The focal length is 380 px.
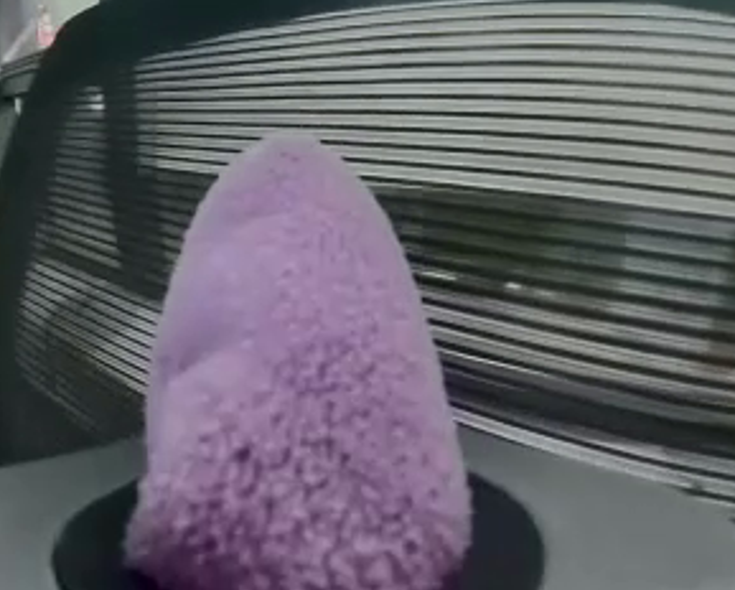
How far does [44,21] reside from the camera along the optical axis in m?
0.980

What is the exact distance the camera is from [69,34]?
0.146 meters

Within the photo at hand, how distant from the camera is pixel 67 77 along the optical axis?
14.9 centimetres

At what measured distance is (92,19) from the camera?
141 millimetres

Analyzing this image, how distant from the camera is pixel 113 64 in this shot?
0.143 m

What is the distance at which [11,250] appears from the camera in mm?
159

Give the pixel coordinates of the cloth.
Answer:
[303, 433]
